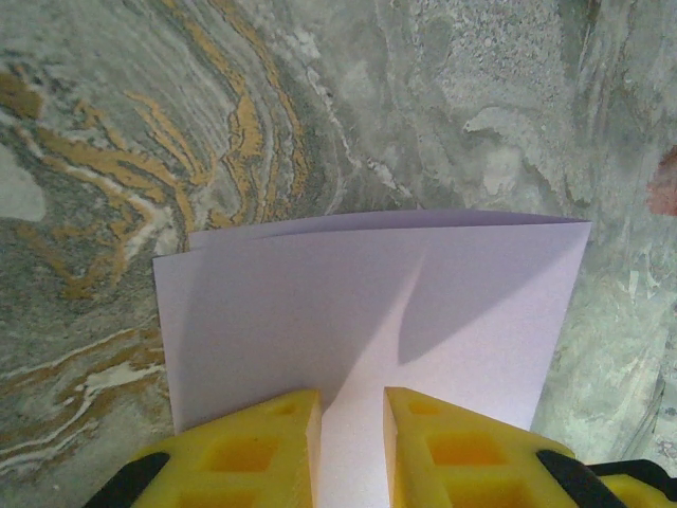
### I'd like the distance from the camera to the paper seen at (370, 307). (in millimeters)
98 mm

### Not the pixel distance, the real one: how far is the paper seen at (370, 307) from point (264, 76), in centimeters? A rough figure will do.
5 cm

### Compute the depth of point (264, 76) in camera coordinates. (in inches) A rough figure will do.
3 in

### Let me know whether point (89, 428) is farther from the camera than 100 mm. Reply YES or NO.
NO

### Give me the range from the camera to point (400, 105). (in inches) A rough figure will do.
4 in

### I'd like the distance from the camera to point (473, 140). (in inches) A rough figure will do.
5 in

